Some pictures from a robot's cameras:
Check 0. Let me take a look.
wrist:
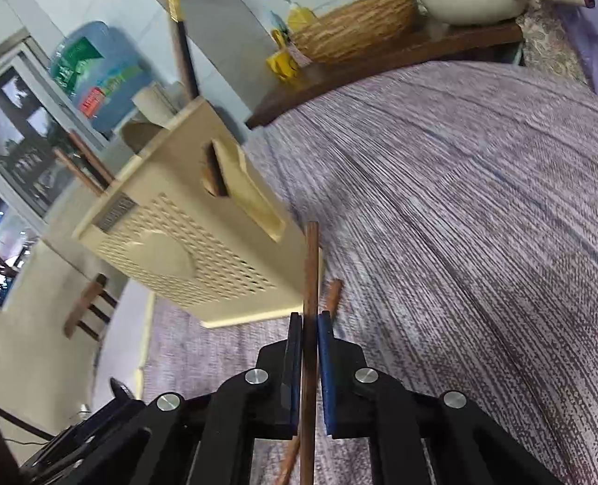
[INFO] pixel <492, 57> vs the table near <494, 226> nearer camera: the table near <494, 226>
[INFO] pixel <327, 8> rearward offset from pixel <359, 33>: 256 mm
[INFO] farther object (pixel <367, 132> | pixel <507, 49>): pixel <507, 49>
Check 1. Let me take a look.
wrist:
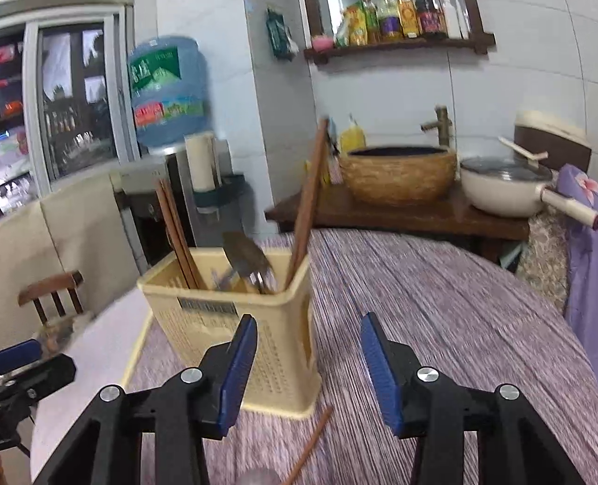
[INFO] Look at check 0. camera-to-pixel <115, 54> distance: 616 mm
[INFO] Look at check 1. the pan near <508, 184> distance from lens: 530 mm
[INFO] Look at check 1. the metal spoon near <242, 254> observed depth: 242 mm
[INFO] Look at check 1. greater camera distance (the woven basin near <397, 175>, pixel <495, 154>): pixel <495, 154>
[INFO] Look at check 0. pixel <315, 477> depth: 122 mm
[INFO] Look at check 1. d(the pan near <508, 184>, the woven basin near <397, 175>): 295 mm
